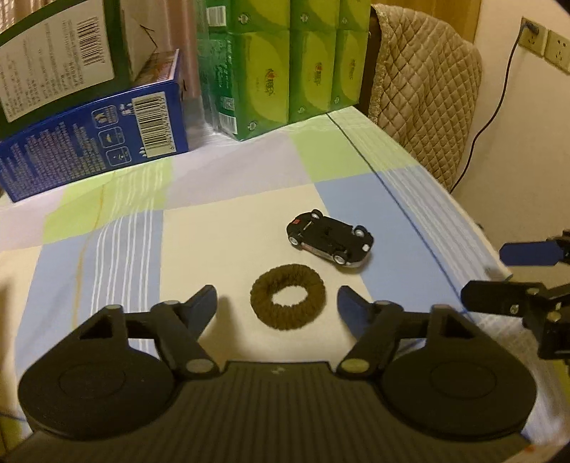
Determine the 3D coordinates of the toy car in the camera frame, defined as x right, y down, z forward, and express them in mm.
(37, 13, 187)

